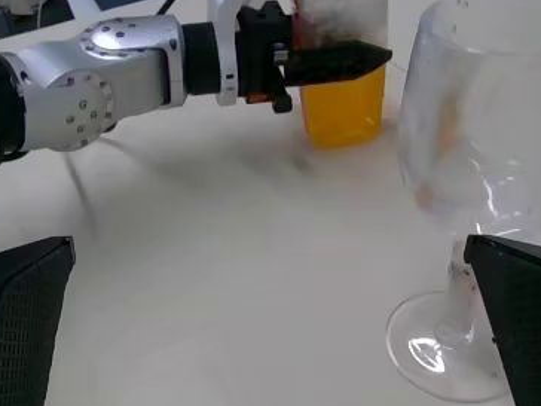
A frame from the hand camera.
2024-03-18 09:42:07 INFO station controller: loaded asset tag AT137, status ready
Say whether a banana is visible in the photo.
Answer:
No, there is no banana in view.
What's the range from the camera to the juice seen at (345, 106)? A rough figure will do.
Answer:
42 cm.
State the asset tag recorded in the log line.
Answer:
The asset tag is AT137.
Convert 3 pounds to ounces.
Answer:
48 ounces
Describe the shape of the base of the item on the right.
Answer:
The base is round and flat, like a disc.
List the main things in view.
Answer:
Robot arm, gripper fingers, stemmed glass, container of orange liquid, white surface
